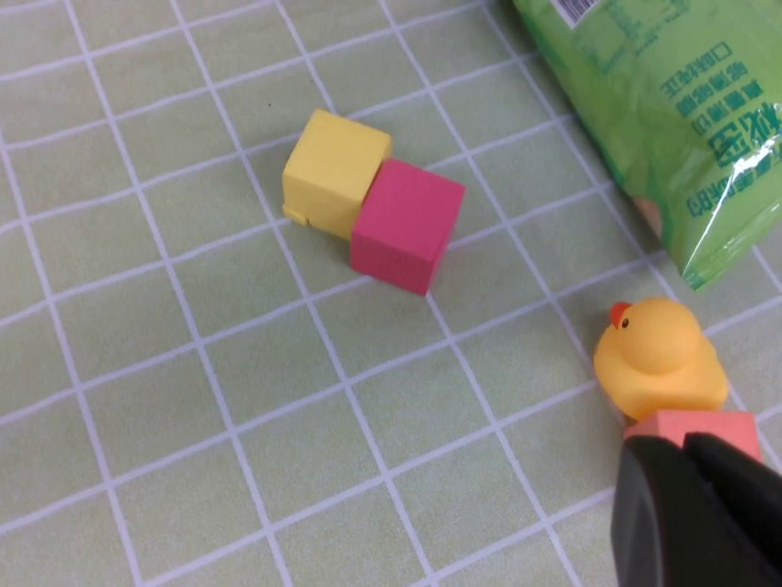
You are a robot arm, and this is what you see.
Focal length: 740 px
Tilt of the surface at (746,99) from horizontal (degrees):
23 degrees
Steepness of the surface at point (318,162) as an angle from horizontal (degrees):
2 degrees
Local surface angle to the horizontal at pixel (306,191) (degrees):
90 degrees
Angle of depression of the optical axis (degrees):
65 degrees
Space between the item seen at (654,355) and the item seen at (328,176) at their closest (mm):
109 mm
